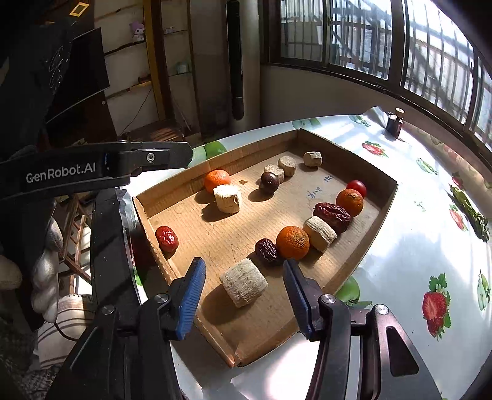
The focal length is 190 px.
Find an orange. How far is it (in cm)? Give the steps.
Pixel: (292, 241)
Endpoints: (276, 239), (309, 246)
Size in the image = sqrt((309 - 276)**2 + (246 - 239)**2) = 34 px
Physical size ~ 3.1 cm
Distance from the camera = focal length * physical size / size in the image = 190 * 3.1 / 34 = 17.3 cm
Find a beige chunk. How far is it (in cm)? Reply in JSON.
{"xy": [243, 281], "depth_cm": 13.5}
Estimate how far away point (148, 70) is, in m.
1.272
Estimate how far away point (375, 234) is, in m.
0.153
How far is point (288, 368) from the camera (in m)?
0.109
